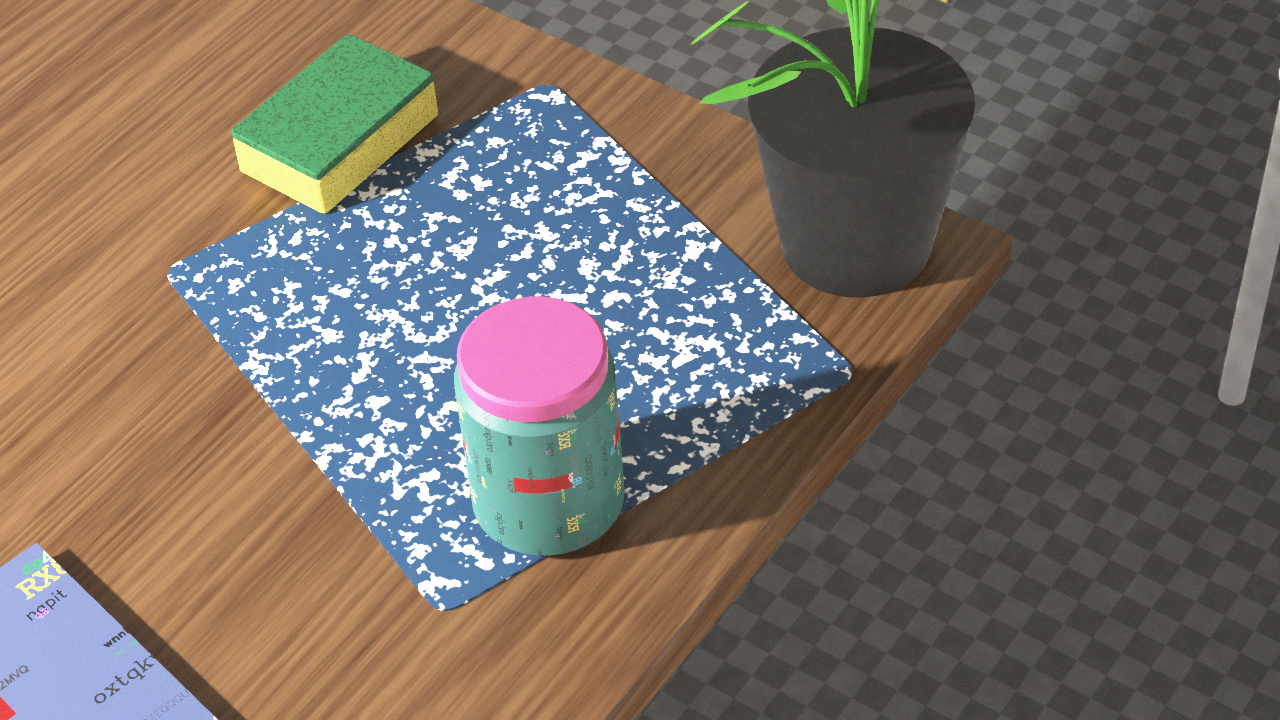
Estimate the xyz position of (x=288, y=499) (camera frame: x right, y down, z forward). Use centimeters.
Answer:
(-19.1, 7.6, 128.5)

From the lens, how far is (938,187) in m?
1.308

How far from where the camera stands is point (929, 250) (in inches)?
53.96

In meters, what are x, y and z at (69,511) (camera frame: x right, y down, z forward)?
(-0.311, 0.083, 1.286)

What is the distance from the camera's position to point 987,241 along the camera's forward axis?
54.90 inches

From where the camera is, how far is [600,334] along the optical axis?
46.75 inches

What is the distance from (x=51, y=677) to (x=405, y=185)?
1.300ft

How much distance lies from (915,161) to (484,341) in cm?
26.4

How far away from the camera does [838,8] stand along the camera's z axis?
51.21 inches

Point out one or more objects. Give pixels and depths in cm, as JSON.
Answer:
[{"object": "sponge", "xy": [335, 123], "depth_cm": 143.4}]

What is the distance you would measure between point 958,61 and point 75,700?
1.890m

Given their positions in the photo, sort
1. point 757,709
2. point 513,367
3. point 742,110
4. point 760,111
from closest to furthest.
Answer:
1. point 513,367
2. point 760,111
3. point 757,709
4. point 742,110

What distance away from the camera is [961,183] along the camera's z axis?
2730 mm

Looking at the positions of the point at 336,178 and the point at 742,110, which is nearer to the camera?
the point at 336,178

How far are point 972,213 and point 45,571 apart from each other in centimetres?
163.2

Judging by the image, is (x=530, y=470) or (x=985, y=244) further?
(x=985, y=244)

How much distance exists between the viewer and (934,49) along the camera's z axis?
1.340 metres

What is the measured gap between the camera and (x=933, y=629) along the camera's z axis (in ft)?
7.581
